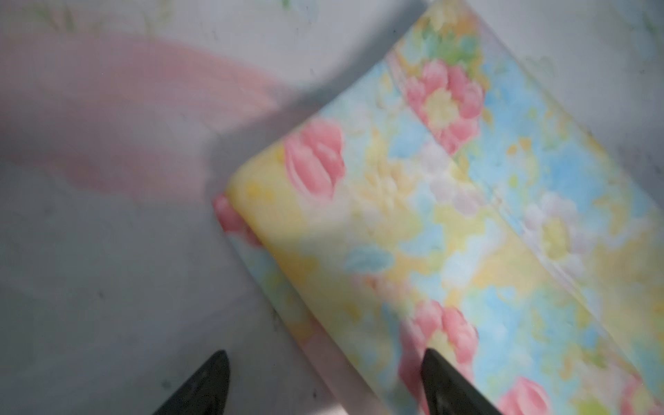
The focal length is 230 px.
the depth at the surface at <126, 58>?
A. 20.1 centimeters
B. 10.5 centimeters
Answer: B
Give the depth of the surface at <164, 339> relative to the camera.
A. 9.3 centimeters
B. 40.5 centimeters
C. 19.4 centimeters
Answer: A
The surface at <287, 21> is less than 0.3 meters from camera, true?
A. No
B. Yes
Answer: B
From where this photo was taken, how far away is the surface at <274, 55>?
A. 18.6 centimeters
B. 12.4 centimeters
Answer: B
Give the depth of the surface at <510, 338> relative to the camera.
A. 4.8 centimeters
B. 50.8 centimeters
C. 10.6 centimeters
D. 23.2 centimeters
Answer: C
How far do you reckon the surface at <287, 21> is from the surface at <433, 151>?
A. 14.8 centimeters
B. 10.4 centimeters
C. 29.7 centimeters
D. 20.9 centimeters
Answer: B
